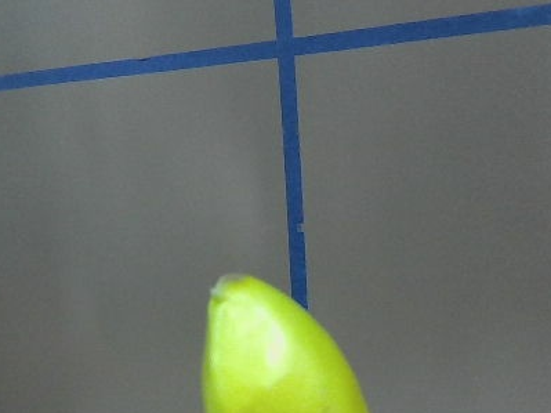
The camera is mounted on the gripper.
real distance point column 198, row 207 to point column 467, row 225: 0.160 metres
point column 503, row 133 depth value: 0.326 metres
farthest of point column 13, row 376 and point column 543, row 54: point column 13, row 376
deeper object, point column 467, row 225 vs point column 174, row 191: point column 174, row 191
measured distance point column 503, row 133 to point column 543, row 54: 0.042 metres
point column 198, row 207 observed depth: 0.395 metres
